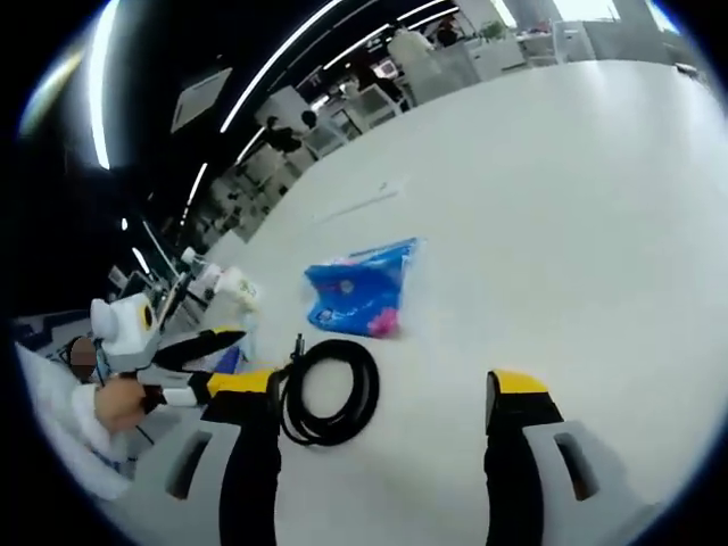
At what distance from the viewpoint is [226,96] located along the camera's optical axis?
9.436 ft

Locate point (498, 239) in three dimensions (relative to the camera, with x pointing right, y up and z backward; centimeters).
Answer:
(10.9, 2.4, -19.8)

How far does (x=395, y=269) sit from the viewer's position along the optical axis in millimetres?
215

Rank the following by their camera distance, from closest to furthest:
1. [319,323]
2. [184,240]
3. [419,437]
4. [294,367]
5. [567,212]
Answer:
[419,437] < [567,212] < [294,367] < [319,323] < [184,240]

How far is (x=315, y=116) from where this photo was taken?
102.33 inches

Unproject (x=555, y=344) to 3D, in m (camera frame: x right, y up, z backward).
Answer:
(0.114, -0.050, -0.117)

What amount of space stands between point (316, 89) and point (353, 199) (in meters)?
3.519

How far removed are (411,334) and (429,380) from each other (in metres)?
0.045

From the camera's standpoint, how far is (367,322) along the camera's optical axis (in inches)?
8.64

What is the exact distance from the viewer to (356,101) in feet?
7.393

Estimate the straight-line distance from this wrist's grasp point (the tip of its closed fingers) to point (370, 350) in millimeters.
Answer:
82

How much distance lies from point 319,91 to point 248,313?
365.0 centimetres

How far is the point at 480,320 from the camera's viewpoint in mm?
164

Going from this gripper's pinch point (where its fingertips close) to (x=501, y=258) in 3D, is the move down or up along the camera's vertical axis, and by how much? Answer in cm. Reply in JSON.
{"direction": "up", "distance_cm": 6.1}

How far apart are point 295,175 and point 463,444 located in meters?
4.721

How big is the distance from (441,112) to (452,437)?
27.19 inches

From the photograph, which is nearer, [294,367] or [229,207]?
[294,367]

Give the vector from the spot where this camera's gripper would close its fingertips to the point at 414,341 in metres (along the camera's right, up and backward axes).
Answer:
(0.018, -0.006, -0.059)

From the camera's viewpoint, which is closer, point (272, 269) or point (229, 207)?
point (272, 269)

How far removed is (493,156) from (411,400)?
312mm

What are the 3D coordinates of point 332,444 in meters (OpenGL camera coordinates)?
(-0.037, -0.146, -0.155)

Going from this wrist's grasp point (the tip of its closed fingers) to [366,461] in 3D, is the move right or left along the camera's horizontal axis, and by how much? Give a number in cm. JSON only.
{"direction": "left", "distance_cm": 2.0}

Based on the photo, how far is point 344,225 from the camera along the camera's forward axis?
1.329 feet

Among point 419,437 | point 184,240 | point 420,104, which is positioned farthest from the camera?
point 184,240

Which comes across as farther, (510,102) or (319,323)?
(510,102)

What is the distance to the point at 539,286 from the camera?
0.148 m

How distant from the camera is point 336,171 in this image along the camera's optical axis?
0.723 m
